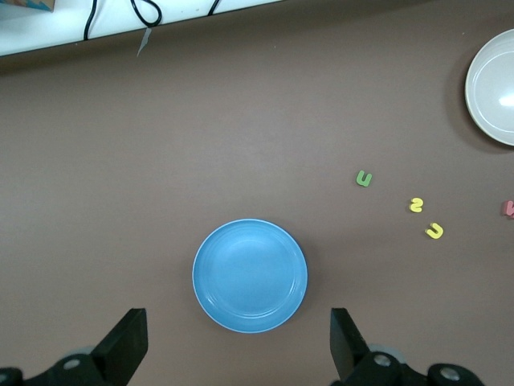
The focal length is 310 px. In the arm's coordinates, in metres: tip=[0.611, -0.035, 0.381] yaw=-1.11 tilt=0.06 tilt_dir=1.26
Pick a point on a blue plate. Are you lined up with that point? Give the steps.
Blue plate: at (249, 267)
Where the gripper would land: (263, 223)
Gap right in the image ≈ -0.027 m
Gap up in the image ≈ -0.080 m
Image right, in the arm's axes = (cos(yaw), sin(yaw)) = (cos(-1.11), sin(-1.11)) = (0.445, -0.896)
Image up, in the arm's axes = (-sin(yaw), cos(yaw)) = (0.896, 0.445)
Move = gap right × image right + gap up × image up = -0.027 × (0.445, -0.896) + (-0.080) × (0.896, 0.445) = (-0.084, -0.011) m
New position = tip + move = (0.611, -0.035) + (-0.084, -0.011) = (0.527, -0.046) m
Distance to move = √((-0.084)² + (-0.011)²) = 0.085 m
Lined up (within 0.02 m)? 0.085 ≥ 0.02, so no
